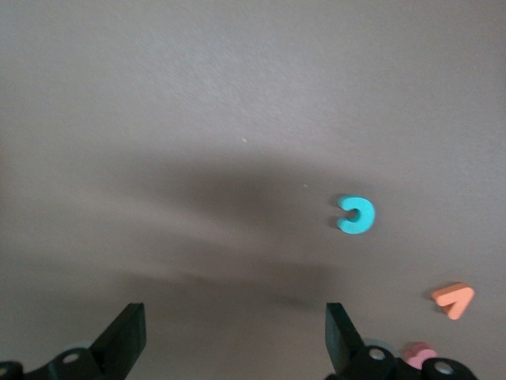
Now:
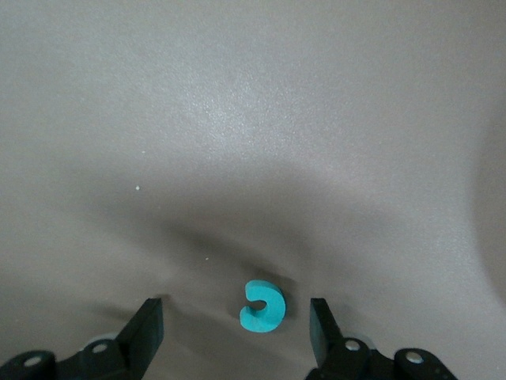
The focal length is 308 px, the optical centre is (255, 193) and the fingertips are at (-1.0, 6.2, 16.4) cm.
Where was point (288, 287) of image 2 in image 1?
[375, 198]
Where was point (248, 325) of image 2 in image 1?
[345, 229]
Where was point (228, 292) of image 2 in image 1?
[325, 208]
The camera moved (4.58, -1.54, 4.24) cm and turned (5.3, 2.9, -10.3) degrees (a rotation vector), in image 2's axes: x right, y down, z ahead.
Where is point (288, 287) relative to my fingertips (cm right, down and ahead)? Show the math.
Same point in image 1: (375, 198)
Lens distortion: small
Without the rotation = (375, 198) rotated by (-5.3, -2.9, 10.3) degrees = (353, 246)
Disparity in x = 353 - 288 = 65 px
Pixels from centre = 353 - 255 = 98 px
Depth = (focal length * move right - pixels from centre * move ahead) / disparity = (308 * 4.58 - 98 * 4.24) / 65 = (1410.64 - 415.52) / 65 = 995.12 / 65 = 15.3 cm
Right of the camera = (x - centre x) * depth / focal length = (288 - 255) * 15.3 / 308 = 1.6 cm
Down from the camera = (y - centre y) * depth / focal length = (287 - 193) * 15.3 / 308 = 4.7 cm
Offset = (right, down, depth) - fingertips = (1.6, 4.7, 15.3) - (-1.0, 6.2, 16.4) = (2.6, -1.5, -1.1) cm
Between the fingers? maybe
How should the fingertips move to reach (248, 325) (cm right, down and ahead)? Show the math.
Same point in image 1: (345, 229)
Lens distortion: small
Without the rotation = (345, 229) rotated by (-5.3, -2.9, 10.3) degrees = (319, 272)
Disparity in x = 319 - 248 = 71 px
Pixels from centre = 319 - 255 = 64 px
Depth = (focal length * move right - pixels from centre * move ahead) / disparity = (308 * 4.58 - 64 * 4.24) / 71 = (1410.64 - 271.36) / 71 = 1139.28 / 71 = 16.0 cm
Right of the camera = (x - centre x) * depth / focal length = (248 - 255) * 16.0 / 308 = -0.4 cm
Down from the camera = (y - centre y) * depth / focal length = (325 - 193) * 16.0 / 308 = 6.9 cm
Offset = (right, down, depth) - fingertips = (-0.4, 6.9, 16.0) - (-1.0, 6.2, 16.4) = (0.6, 0.7, -0.4) cm
Between the fingers? yes
